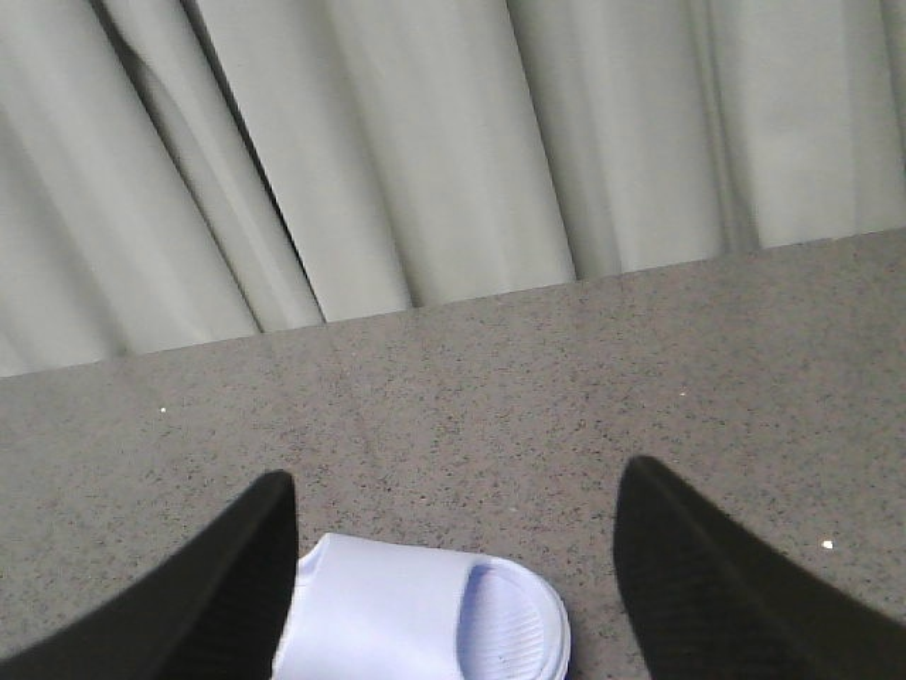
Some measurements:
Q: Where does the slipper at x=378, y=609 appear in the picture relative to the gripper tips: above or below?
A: In the picture, the slipper at x=378, y=609 is below the gripper tips.
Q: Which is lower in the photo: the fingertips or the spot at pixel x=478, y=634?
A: In the photo, the spot at pixel x=478, y=634 appears lower than the fingertips.
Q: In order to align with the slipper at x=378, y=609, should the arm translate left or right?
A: Left, as far as I can tell.
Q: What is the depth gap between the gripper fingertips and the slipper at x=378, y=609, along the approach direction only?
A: I'd say 15.7 cm.
